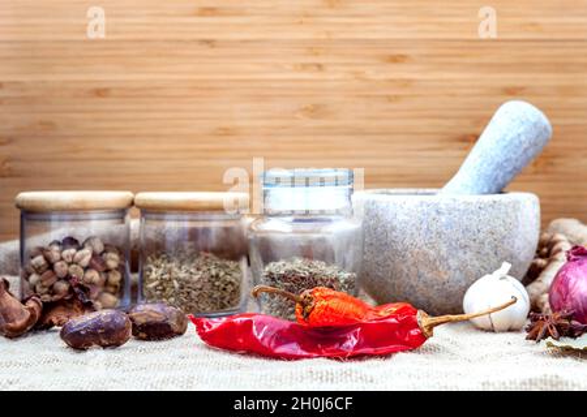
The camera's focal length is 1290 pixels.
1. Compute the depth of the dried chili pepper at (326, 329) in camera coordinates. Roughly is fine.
approximately 699 mm
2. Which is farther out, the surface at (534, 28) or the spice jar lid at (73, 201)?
the surface at (534, 28)
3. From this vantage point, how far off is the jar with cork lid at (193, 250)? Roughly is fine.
approximately 788 mm
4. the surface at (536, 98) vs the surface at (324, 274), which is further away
the surface at (536, 98)
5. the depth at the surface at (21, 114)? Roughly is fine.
approximately 918 mm
